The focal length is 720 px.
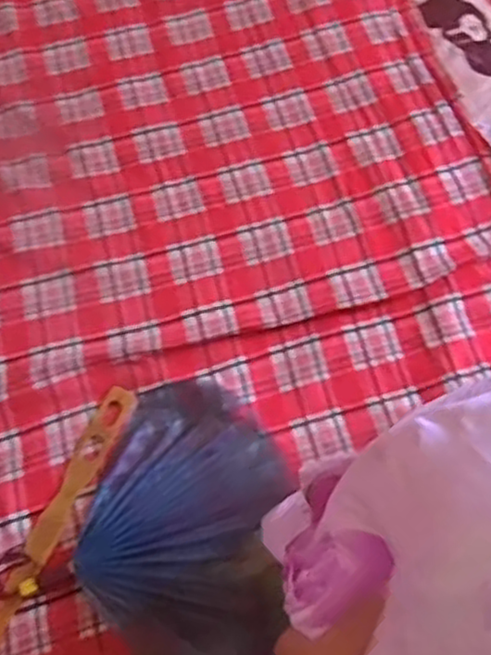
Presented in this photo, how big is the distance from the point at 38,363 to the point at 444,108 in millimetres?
699

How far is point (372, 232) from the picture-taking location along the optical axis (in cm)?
101.6

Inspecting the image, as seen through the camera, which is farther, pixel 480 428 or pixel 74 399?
pixel 74 399

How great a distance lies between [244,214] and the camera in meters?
1.049

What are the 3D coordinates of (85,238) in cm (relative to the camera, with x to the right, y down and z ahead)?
(-22.9, -12.9, 103.8)

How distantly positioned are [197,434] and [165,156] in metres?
0.425

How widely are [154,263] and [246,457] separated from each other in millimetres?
302

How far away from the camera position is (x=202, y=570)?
0.866 m

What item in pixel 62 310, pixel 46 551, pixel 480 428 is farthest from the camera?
pixel 62 310

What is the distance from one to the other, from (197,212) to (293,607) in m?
0.755

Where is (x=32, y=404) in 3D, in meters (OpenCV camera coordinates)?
(-0.278, 0.099, 0.965)

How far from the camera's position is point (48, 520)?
0.921 metres

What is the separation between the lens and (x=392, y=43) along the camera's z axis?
1132 mm

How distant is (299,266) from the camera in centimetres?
100.2

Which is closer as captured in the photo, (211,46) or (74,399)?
(74,399)

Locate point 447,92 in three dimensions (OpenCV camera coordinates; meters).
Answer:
(0.313, -0.364, 1.083)

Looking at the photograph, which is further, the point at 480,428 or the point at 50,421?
the point at 50,421

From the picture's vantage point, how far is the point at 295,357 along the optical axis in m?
0.980

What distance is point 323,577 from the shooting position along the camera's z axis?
0.367 metres

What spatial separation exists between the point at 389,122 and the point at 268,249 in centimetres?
28.1

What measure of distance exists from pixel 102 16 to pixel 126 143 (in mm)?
262

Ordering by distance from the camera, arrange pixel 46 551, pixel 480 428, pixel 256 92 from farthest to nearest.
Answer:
pixel 256 92
pixel 46 551
pixel 480 428

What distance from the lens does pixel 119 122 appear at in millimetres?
1106
